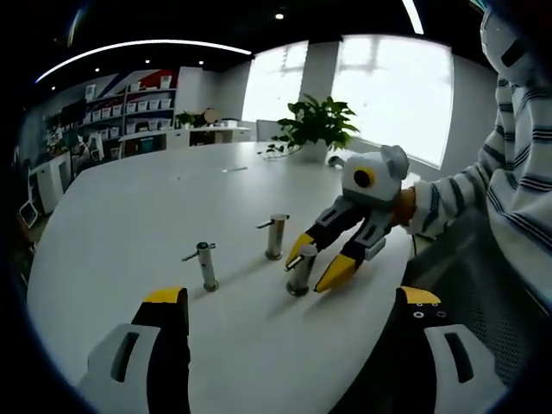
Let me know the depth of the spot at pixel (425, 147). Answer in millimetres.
Somewhere near 1703 mm.
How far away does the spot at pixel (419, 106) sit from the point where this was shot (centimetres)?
157.4 cm from the camera.
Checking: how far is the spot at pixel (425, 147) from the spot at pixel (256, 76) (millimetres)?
Approximately 3669 mm.
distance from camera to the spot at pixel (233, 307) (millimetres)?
Close to 173 mm.
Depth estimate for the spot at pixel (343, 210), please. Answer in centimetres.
It's about 23.6 cm away.
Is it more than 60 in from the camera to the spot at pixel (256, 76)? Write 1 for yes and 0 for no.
1
